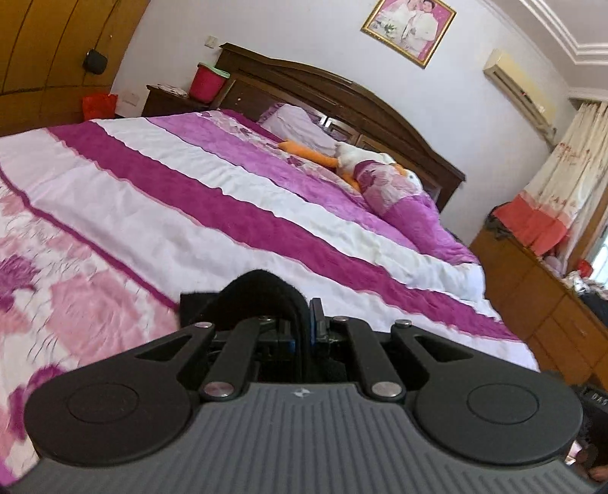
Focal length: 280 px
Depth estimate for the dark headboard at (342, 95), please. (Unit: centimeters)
184.7
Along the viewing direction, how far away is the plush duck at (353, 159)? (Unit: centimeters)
145.2
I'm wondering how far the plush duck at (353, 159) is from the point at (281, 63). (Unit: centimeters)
97.7
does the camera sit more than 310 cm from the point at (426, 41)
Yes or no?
No
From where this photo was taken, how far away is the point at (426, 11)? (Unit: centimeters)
153.3
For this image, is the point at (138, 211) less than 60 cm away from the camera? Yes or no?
Yes
